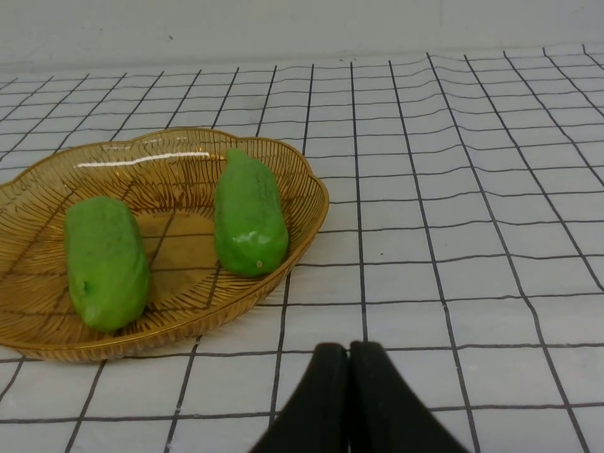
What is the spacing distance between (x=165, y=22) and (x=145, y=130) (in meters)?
0.206

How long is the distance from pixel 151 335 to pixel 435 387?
5.77 inches

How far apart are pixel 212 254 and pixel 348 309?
0.111m

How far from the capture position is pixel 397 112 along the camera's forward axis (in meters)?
0.562

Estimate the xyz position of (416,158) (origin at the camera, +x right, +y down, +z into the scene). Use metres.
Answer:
(0.098, -0.058, 0.485)

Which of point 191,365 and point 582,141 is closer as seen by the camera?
point 191,365

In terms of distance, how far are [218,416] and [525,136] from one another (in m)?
0.363

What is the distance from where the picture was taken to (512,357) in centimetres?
29.9

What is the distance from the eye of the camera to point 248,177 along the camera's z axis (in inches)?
14.42

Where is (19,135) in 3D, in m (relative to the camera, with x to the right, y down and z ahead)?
(-0.283, -0.091, 0.592)

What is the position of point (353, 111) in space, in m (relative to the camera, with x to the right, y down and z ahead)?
(0.052, -0.117, 0.578)

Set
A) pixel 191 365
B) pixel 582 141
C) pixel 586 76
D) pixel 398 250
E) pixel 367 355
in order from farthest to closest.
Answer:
pixel 586 76 > pixel 582 141 > pixel 398 250 > pixel 191 365 > pixel 367 355

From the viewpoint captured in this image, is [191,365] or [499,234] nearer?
[191,365]

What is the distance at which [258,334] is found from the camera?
0.329m

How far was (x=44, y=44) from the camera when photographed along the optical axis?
0.745m

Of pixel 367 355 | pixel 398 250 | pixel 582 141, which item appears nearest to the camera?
pixel 367 355

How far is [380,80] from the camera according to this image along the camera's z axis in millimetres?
637

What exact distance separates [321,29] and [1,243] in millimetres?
448

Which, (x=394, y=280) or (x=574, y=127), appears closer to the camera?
(x=394, y=280)

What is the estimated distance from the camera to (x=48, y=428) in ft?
0.938

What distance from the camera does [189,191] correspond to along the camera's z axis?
45.3 centimetres

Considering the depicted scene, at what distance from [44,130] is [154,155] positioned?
20.0cm

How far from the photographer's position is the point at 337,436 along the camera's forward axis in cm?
8.1
